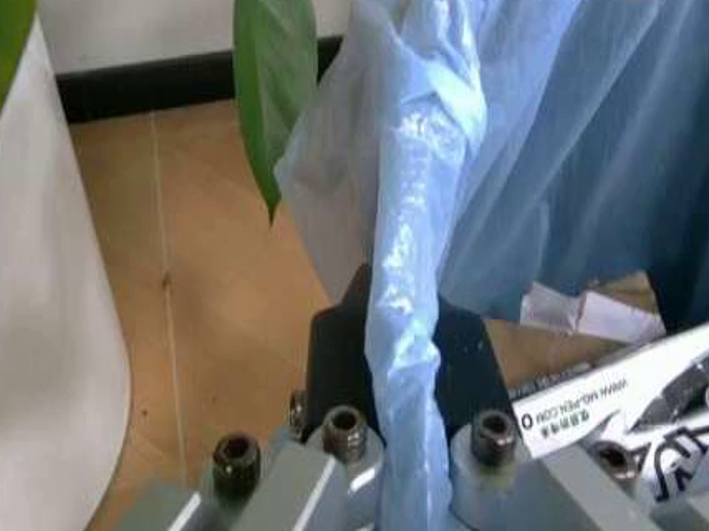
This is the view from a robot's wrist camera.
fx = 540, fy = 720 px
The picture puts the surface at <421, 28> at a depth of 11.5 cm.
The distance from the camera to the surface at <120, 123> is 79.0 cm.
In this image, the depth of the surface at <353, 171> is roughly 14.2 cm.
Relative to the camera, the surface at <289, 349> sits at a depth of 61.4 cm.
